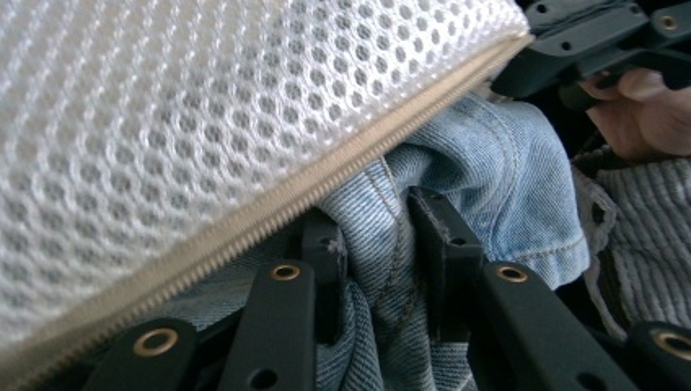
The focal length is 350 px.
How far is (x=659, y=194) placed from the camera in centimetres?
20.5

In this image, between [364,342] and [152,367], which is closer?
[152,367]

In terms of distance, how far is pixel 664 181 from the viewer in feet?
0.665

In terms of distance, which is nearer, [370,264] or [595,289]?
[370,264]

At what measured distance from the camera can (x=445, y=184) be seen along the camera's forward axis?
3.73 inches

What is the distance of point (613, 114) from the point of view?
0.212 metres

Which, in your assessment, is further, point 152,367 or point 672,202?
point 672,202

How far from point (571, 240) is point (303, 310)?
9.6cm

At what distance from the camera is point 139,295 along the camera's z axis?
3.73 inches

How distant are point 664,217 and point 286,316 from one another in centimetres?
24.6

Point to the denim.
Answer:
(507, 155)

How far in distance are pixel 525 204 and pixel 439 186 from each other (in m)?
0.037

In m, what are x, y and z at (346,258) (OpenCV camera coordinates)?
(0.001, 0.015, 0.086)

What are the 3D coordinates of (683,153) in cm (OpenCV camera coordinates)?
(19.0, -2.3, 19.6)

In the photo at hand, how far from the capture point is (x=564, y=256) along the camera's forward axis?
11.3cm

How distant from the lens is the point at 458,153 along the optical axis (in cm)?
9.1

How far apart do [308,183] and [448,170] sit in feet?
0.126

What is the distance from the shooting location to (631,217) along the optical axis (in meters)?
0.218
